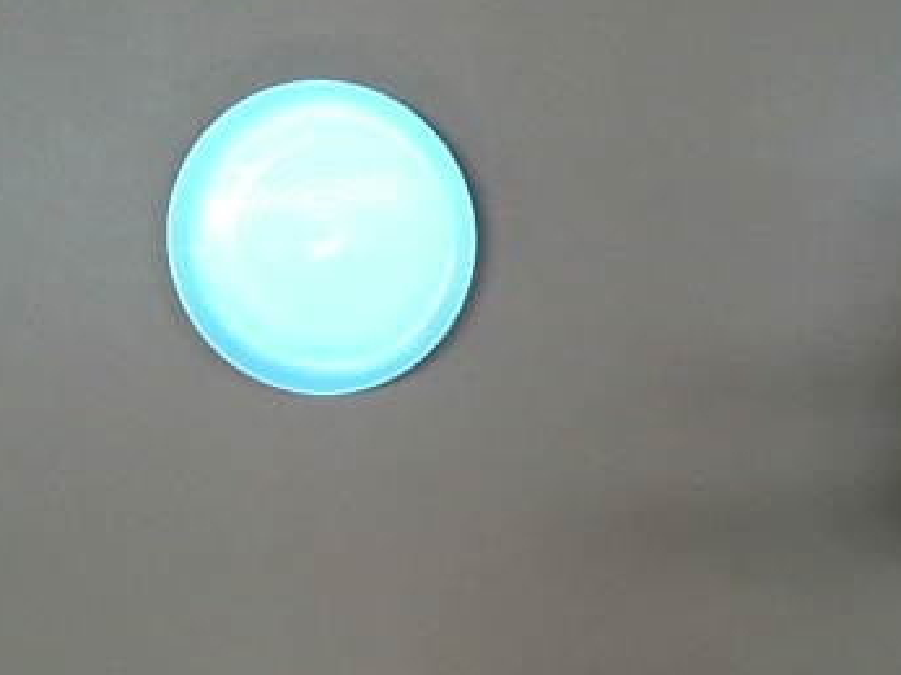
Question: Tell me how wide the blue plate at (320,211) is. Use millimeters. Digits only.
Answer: 184

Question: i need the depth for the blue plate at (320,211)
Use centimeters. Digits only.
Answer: 60.3

